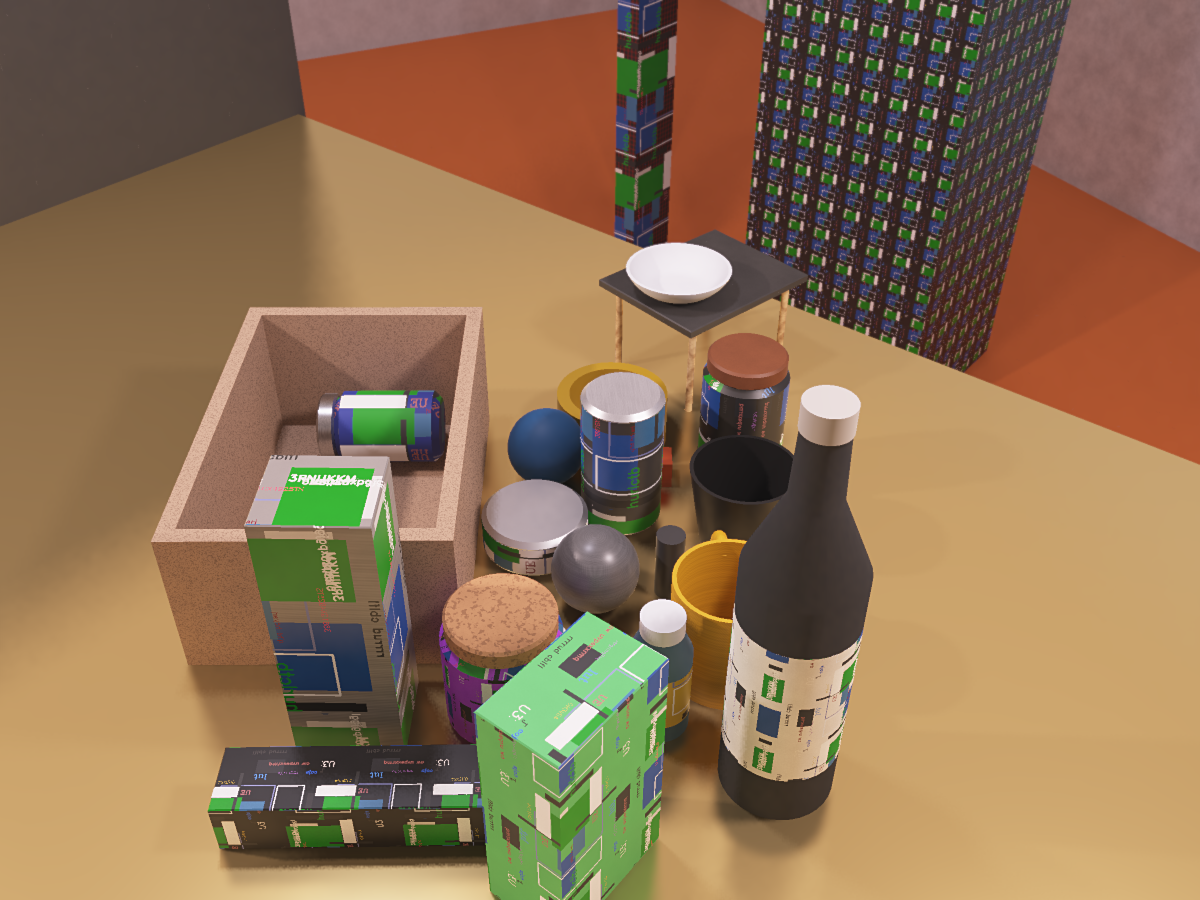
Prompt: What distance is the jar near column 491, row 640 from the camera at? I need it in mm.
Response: 756

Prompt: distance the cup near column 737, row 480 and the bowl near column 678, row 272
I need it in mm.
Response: 244

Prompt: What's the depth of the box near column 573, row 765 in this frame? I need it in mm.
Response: 605

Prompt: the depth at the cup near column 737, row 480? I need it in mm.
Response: 969

